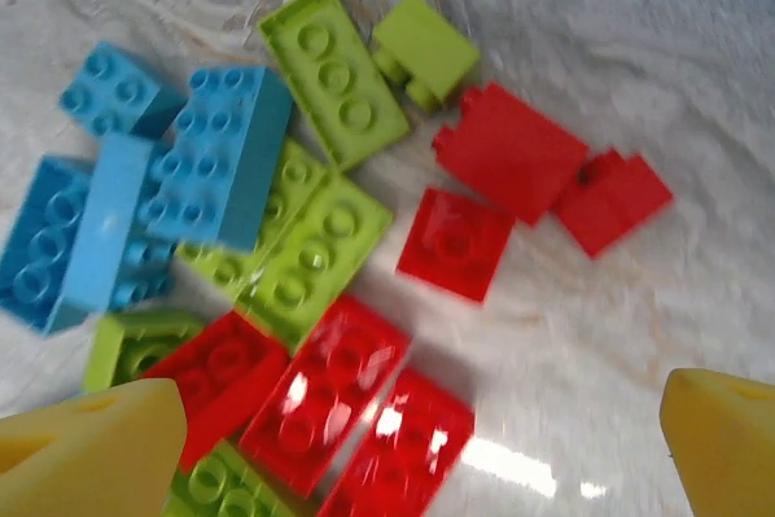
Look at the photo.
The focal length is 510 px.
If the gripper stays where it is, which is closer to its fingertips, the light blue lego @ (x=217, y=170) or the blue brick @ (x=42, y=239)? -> light blue lego
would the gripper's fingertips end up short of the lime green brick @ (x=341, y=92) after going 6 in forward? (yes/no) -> no
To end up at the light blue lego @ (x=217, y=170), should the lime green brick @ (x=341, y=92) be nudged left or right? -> left
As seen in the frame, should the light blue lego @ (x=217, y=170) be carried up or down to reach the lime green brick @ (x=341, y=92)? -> up
